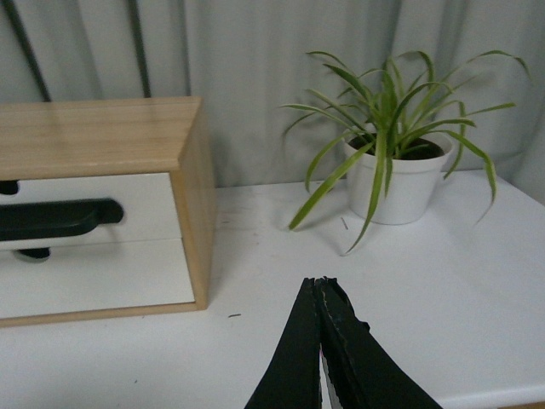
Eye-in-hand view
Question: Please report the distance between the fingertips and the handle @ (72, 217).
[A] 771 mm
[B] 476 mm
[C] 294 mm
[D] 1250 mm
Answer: C

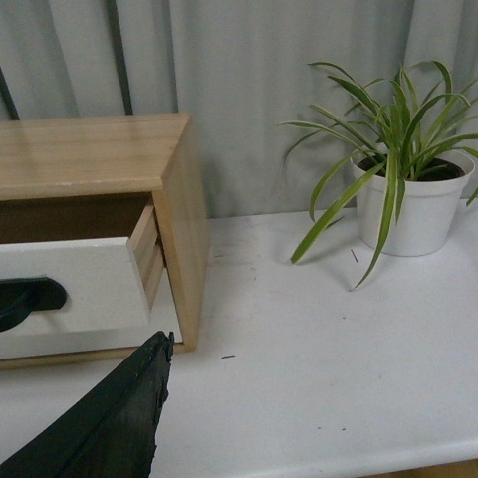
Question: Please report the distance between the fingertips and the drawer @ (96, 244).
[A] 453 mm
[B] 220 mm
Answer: B

